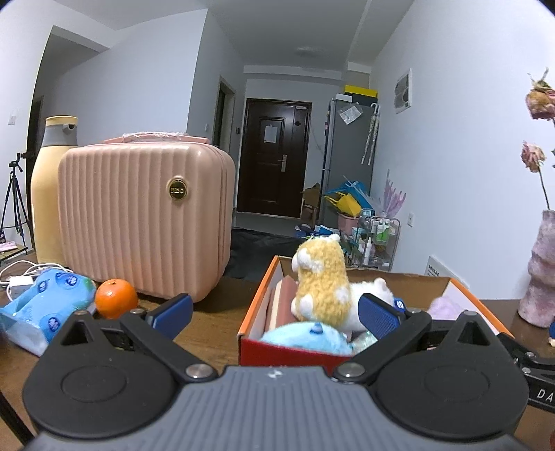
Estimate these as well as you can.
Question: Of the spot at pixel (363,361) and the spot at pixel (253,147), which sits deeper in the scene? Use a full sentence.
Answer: From the camera's viewpoint, the farther of the spot at pixel (363,361) and the spot at pixel (253,147) is the spot at pixel (253,147).

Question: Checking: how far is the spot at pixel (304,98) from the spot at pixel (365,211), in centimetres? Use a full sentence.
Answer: Between the spot at pixel (304,98) and the spot at pixel (365,211), the distance is 295 centimetres.

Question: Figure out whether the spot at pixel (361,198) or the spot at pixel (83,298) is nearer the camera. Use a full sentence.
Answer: Of the spot at pixel (83,298) and the spot at pixel (361,198), the camera is closer to the spot at pixel (83,298).

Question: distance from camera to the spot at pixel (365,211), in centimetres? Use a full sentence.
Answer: Relative to the camera, the spot at pixel (365,211) sits at a depth of 215 centimetres.

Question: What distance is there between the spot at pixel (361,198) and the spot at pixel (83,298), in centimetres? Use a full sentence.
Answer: Between the spot at pixel (361,198) and the spot at pixel (83,298), the distance is 230 centimetres.

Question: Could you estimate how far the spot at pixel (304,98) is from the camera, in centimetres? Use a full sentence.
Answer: The distance between the lens and the spot at pixel (304,98) is 414 centimetres.

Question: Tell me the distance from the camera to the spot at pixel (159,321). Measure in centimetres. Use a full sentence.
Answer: The depth of the spot at pixel (159,321) is 10 centimetres.

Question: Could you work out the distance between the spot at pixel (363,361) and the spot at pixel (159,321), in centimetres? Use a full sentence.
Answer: The distance separating the spot at pixel (363,361) and the spot at pixel (159,321) is roughly 8 centimetres.

